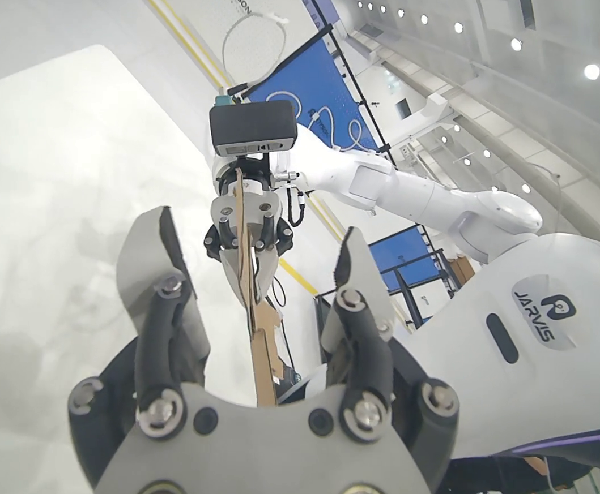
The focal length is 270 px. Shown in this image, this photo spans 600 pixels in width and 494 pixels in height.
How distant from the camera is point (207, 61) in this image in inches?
95.73

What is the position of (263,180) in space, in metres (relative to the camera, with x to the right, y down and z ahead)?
(-0.040, -0.075, 0.298)

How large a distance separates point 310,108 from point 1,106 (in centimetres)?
284.4

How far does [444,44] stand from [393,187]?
6113mm

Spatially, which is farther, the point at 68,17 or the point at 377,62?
the point at 377,62

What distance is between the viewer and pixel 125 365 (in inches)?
2.74

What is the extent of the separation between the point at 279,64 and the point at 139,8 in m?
1.252

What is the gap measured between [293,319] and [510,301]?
1773 mm

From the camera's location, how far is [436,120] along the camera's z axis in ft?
16.852

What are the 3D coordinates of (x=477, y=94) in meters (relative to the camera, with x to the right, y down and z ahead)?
(3.064, -2.628, 4.737)

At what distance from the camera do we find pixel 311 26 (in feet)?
7.468

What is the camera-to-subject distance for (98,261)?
0.319 m

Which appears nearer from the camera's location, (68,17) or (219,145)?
(219,145)

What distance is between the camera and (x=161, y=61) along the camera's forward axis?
5.862ft

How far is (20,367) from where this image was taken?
0.211 metres

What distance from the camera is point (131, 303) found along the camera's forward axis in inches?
3.26

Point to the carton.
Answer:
(264, 347)

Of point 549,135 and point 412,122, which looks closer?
point 549,135
